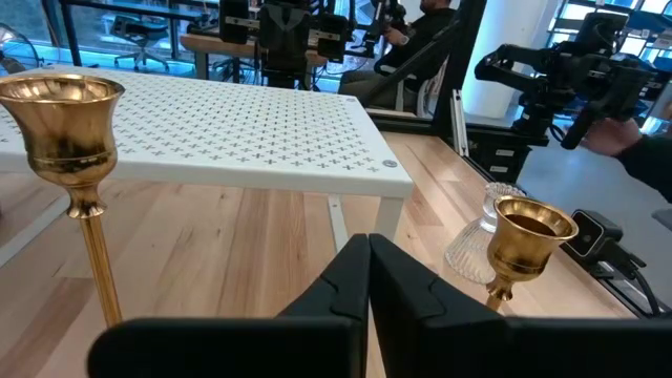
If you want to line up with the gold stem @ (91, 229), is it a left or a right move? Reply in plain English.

I'm going with left.

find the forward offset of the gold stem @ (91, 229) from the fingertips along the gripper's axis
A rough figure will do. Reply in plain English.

I'd say 0.02m.

